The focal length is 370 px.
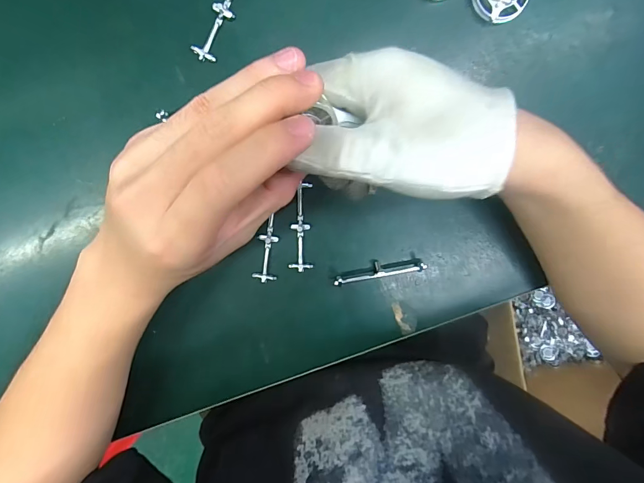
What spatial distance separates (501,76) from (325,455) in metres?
0.35

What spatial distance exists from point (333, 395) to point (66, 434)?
0.740 feet

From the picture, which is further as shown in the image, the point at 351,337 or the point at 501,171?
the point at 351,337

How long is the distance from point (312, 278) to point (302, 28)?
0.19 meters

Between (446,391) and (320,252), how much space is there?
16.7 cm

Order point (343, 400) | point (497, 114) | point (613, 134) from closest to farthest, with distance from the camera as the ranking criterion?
point (497, 114), point (613, 134), point (343, 400)

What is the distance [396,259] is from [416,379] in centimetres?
12.2

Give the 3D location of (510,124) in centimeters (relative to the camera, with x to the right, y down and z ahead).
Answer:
(8.8, -5.5, 17.1)

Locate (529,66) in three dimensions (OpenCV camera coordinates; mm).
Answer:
(156, -133, 273)

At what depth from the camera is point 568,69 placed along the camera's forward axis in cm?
27.2

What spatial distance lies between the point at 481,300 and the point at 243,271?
0.20 m

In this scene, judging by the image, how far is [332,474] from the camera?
1.065ft

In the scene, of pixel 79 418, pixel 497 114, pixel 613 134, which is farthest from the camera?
pixel 613 134

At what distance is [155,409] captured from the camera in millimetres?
317

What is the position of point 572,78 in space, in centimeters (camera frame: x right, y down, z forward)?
(18.9, -12.4, 27.4)

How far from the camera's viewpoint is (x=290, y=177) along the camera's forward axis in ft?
0.62

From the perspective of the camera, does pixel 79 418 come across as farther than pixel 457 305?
No

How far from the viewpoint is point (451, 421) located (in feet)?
1.04

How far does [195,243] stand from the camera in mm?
149

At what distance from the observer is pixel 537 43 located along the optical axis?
0.882ft

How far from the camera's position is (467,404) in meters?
0.32

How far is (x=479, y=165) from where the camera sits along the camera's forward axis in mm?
173

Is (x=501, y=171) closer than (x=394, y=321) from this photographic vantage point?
Yes
